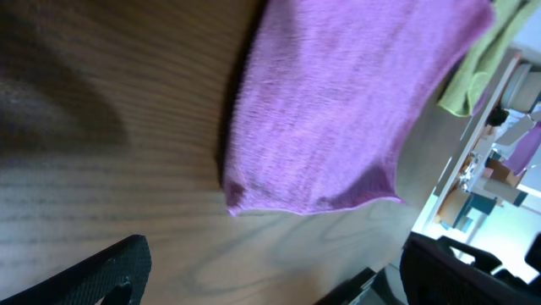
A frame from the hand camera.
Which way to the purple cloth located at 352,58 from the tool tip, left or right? right
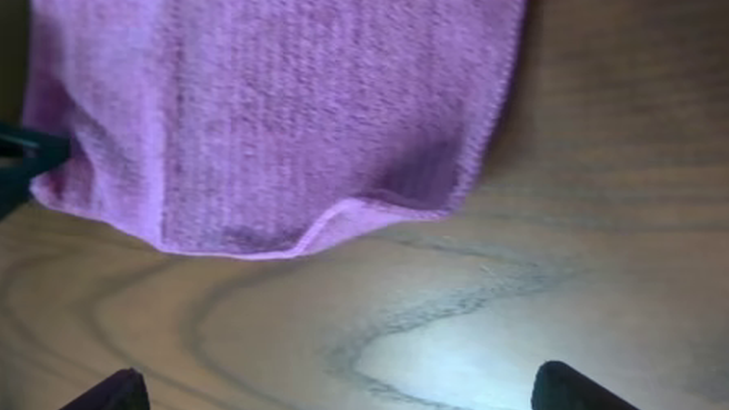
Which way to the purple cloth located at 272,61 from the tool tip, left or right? left
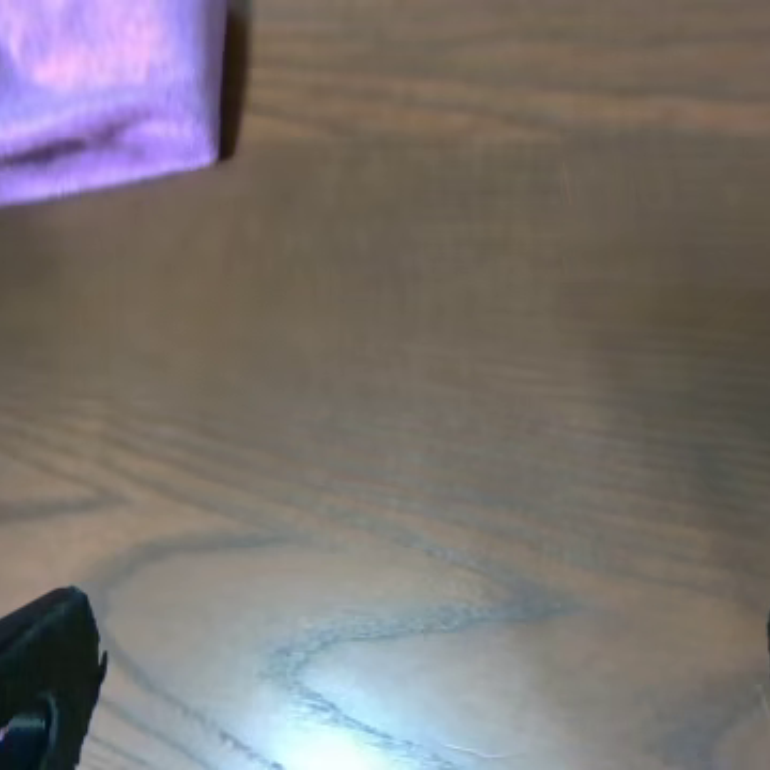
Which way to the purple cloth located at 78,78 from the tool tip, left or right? left
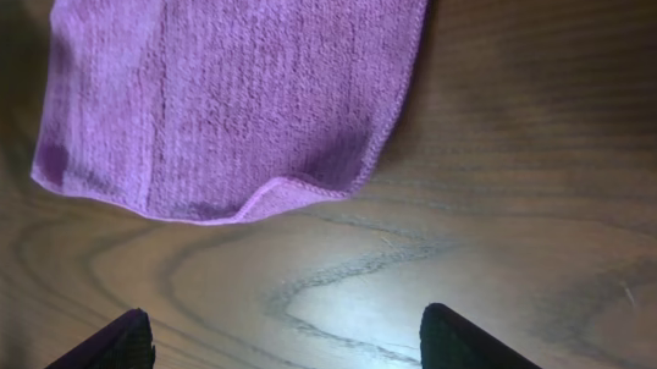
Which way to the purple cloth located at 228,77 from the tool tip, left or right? left
